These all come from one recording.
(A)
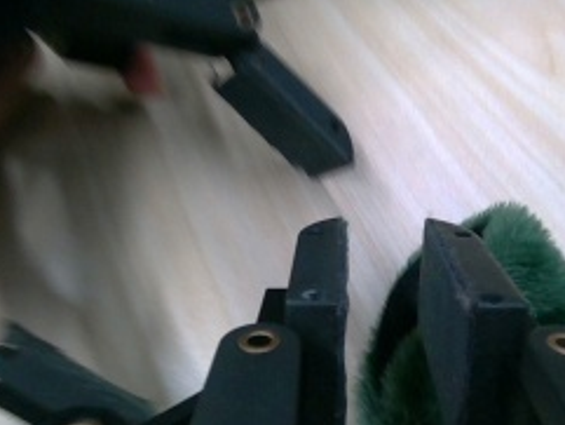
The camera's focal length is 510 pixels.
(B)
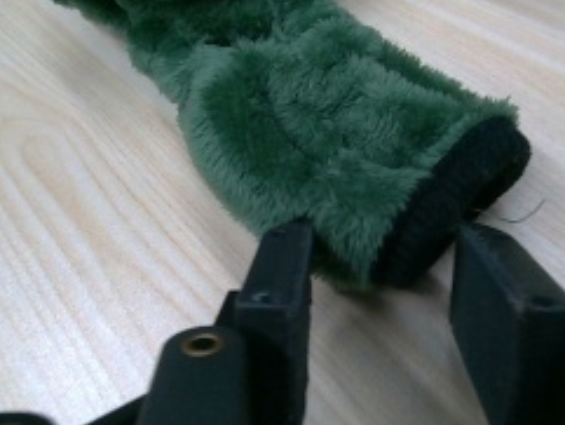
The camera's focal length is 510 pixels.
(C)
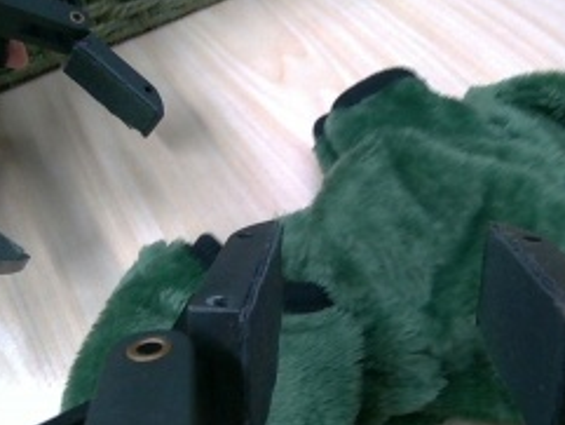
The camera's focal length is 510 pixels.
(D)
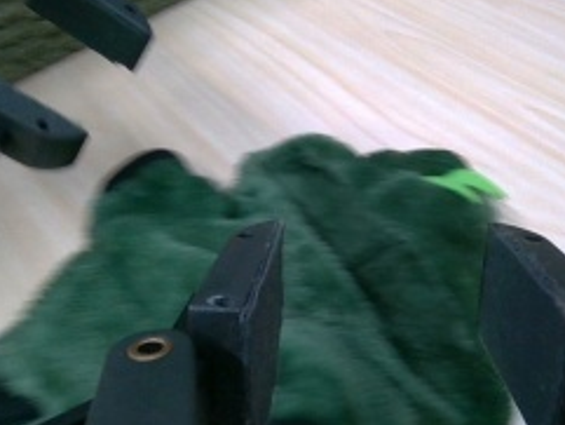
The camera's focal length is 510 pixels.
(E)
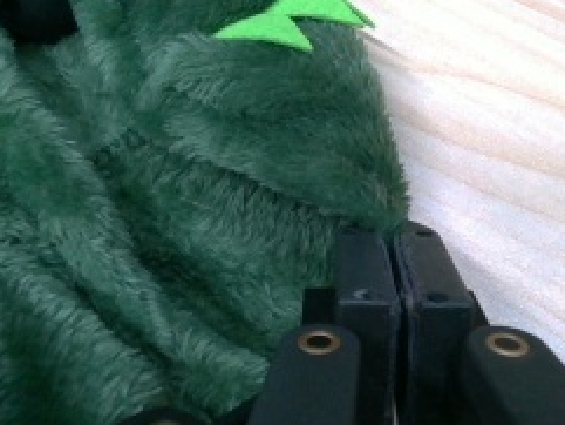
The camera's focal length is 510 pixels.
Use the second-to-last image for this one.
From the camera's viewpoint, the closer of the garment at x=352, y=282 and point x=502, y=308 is point x=502, y=308.
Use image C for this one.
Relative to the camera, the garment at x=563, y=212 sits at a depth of 13.6 centimeters.
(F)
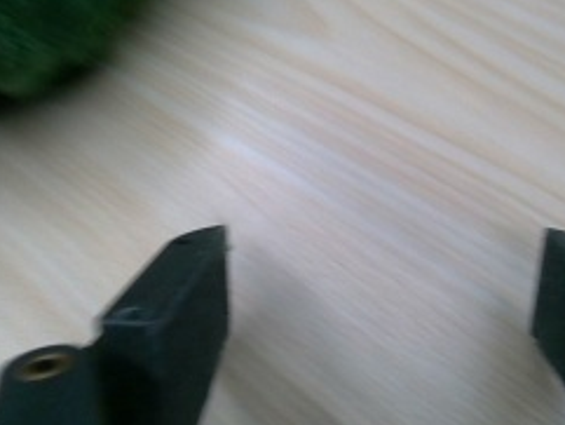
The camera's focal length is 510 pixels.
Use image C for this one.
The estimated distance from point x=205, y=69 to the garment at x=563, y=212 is 20.6 centimeters.
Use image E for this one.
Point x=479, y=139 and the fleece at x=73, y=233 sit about 9.8 centimeters from each other.
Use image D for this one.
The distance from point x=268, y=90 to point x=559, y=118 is 15.4 centimeters.
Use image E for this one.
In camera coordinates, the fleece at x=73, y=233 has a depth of 8.7 centimeters.
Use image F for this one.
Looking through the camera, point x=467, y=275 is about 11.2 centimeters away.
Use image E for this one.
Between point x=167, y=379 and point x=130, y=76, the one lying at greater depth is point x=130, y=76.
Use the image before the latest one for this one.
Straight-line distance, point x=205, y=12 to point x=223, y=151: 2.9 centimeters.
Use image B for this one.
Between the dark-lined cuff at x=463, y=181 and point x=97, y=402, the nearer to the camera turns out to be the dark-lined cuff at x=463, y=181.
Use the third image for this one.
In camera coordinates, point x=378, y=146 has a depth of 16.8 centimeters.
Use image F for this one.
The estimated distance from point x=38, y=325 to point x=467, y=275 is 9.5 centimeters.
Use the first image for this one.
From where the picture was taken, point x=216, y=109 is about 18.2 centimeters away.
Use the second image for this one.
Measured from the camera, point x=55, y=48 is 18.9 centimeters away.
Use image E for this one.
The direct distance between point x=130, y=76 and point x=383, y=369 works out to 7.4 centimeters.
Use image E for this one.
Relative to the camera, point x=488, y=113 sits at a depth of 13.2 centimeters.
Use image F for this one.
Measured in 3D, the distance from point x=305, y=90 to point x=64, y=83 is 6.8 centimeters.
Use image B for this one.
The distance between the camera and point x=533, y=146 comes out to 12.7 centimeters.
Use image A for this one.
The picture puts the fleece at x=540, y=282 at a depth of 8.8 centimeters.
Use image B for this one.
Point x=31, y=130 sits 17.1 centimeters from the camera.
